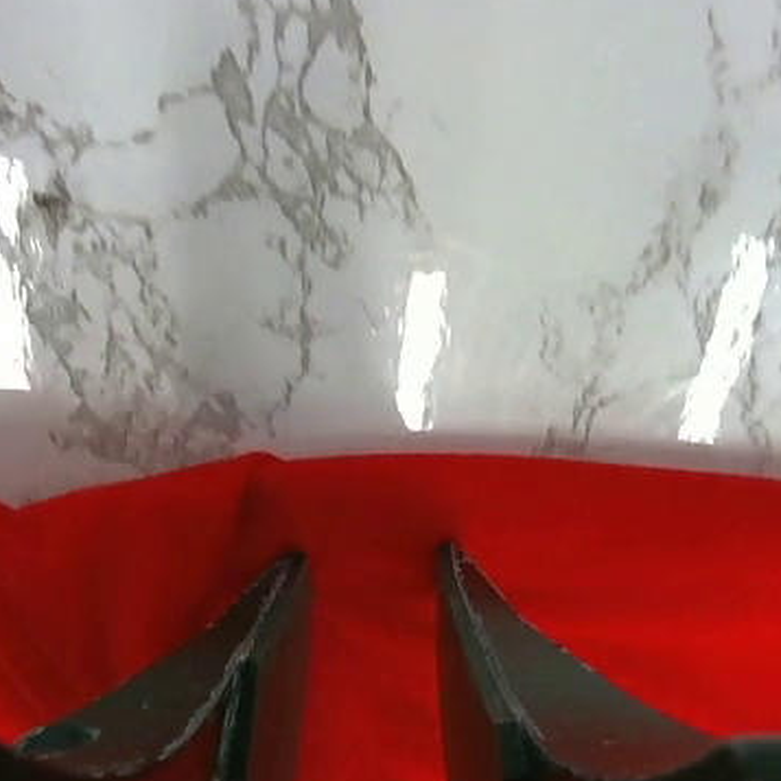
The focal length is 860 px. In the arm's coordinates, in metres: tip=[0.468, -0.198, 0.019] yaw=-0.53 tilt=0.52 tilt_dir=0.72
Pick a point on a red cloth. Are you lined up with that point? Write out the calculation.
Red cloth: pixel (749, 604)
Where the gripper would land: (366, 575)
Gap right in the image ≈ 0.071 m
Gap up in the image ≈ -0.010 m
Image right, in the arm's axes = (cos(yaw), sin(yaw)) = (cos(-0.53), sin(-0.53)) = (0.863, -0.506)
Image up, in the arm's axes = (-sin(yaw), cos(yaw)) = (0.506, 0.863)
Move = gap right × image right + gap up × image up = 0.071 × (0.863, -0.506) + (-0.010) × (0.506, 0.863) = (0.056, -0.045) m
Goal = tip + move = (0.468, -0.198) + (0.056, -0.045) = (0.524, -0.243) m
Length of the move = √(0.056² + (-0.045)²) = 0.072 m
Lined up (within 0.02 m)? 0.072 ≥ 0.02, so no
